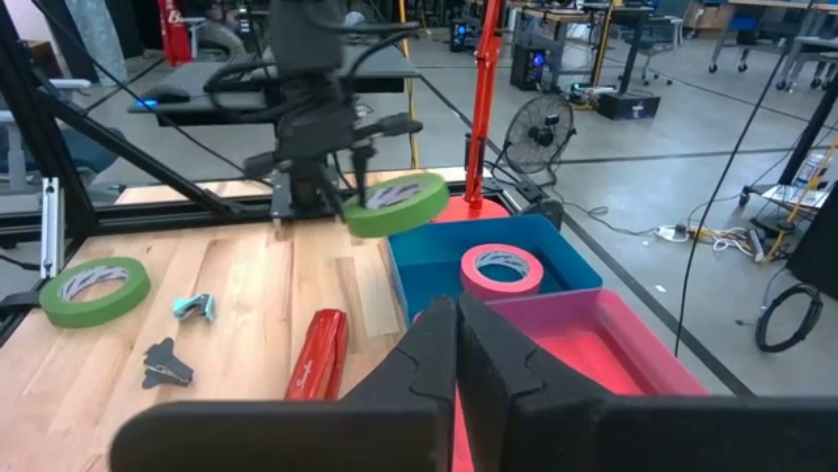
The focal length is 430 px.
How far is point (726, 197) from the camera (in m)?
2.758
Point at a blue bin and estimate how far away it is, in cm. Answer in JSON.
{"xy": [428, 248], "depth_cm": 65.3}
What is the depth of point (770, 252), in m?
2.078
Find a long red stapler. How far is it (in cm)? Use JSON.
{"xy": [318, 369], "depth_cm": 41.6}
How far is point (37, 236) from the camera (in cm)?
67.6
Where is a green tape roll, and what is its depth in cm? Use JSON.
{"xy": [71, 314], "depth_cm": 51.7}
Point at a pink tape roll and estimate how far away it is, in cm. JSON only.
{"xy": [487, 255], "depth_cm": 64.7}
